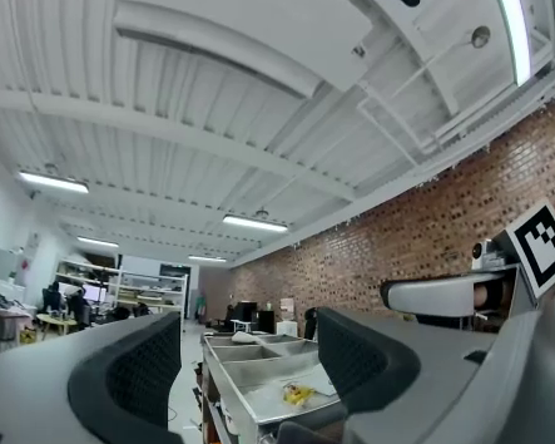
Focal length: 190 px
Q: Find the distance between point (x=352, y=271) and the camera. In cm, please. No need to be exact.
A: The camera is 285 centimetres from point (x=352, y=271).
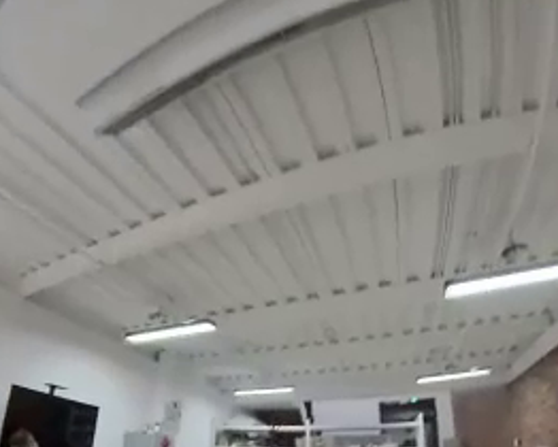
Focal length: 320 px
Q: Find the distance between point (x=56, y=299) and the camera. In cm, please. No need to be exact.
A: The camera is 305 centimetres from point (x=56, y=299).
